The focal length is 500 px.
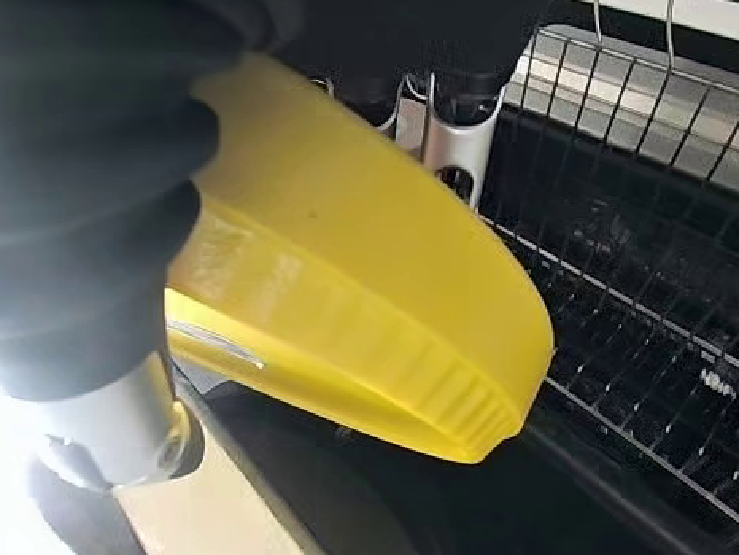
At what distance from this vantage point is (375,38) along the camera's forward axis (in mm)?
74

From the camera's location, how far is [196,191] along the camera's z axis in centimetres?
6.3

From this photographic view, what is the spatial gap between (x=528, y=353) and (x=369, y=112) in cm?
6.9

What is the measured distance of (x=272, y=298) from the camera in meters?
0.09

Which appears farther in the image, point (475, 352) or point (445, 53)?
point (475, 352)

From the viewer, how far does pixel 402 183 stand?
9.3 cm

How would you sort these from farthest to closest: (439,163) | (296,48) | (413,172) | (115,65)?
(439,163) → (413,172) → (296,48) → (115,65)

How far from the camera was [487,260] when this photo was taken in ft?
0.35

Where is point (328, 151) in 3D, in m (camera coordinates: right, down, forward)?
(-0.007, -0.021, 0.086)

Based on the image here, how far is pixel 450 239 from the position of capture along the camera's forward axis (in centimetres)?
9.9

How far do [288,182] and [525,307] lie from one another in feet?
0.21

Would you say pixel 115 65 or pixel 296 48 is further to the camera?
pixel 296 48

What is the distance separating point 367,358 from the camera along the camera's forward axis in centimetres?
9.6

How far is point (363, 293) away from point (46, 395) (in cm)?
5.0

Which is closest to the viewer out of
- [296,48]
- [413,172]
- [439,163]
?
[296,48]

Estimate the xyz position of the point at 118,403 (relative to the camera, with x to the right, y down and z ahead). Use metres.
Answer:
(-0.036, 0.018, 0.070)

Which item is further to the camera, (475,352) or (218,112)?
(475,352)

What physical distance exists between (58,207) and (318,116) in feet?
0.16

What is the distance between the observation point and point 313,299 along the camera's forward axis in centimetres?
8.7

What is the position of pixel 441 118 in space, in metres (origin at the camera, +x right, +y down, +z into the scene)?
(0.017, -0.038, 0.124)

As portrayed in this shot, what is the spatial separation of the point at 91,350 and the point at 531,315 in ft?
0.30

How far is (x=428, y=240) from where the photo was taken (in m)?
0.10
